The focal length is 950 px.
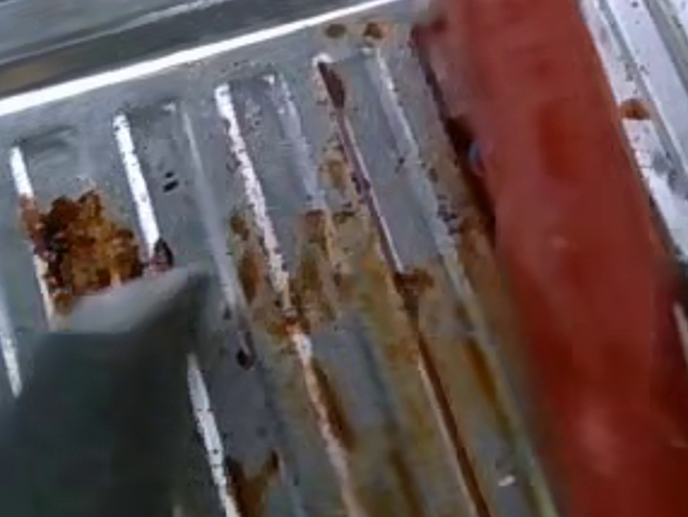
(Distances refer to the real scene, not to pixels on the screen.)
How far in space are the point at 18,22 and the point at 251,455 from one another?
0.196 ft

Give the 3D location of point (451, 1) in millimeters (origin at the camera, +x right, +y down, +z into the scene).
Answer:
(13, -31, 113)

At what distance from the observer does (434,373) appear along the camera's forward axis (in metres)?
0.114

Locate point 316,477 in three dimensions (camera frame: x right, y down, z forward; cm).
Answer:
(-0.3, 2.5, 11.0)

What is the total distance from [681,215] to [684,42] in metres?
0.027

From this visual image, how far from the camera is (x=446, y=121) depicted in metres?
0.124

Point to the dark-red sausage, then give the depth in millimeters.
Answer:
(576, 268), 97 millimeters

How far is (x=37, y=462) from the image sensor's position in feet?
0.236

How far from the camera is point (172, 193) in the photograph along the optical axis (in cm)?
12.1

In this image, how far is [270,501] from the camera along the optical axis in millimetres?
109

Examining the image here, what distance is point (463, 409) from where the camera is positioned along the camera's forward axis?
0.112 meters

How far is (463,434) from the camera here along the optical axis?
11.1 centimetres

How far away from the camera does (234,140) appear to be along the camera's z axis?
0.123 m

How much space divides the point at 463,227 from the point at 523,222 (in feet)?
0.060

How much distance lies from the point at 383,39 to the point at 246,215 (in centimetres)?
3.1
